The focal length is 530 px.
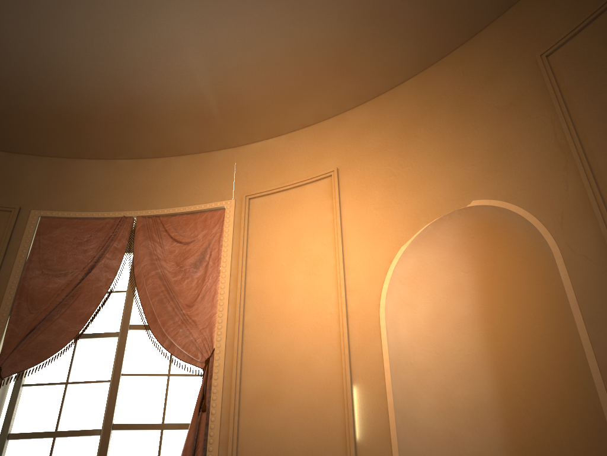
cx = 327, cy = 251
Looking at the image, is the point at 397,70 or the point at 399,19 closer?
the point at 399,19

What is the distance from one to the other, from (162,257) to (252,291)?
2.45ft

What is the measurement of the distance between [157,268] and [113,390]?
0.82m

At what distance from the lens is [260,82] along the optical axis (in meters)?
3.43

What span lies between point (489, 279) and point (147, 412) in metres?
2.13

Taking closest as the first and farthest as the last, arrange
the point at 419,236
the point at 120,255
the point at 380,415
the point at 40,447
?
1. the point at 380,415
2. the point at 419,236
3. the point at 40,447
4. the point at 120,255

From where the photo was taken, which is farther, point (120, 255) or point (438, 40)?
point (120, 255)

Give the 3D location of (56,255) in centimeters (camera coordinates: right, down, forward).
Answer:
(-181, 2, 350)

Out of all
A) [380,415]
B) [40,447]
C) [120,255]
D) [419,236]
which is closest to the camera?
[380,415]

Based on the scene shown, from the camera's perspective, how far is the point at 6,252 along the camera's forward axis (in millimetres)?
3472

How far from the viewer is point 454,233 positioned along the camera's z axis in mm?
2923

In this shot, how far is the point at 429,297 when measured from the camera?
299 cm

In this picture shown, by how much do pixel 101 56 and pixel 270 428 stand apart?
7.94 feet

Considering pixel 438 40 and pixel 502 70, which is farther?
pixel 438 40

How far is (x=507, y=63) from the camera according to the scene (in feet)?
9.56

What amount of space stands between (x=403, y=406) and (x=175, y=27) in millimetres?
2466

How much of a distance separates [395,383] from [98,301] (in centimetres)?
199

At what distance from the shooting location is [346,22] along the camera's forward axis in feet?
10.1

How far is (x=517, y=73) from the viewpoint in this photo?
2830 mm

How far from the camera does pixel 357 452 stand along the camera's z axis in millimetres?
2514

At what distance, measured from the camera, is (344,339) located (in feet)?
9.23

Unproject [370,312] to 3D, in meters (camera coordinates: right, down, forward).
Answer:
(0.23, 0.32, 2.83)

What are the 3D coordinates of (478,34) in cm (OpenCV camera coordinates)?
(91, -131, 316)
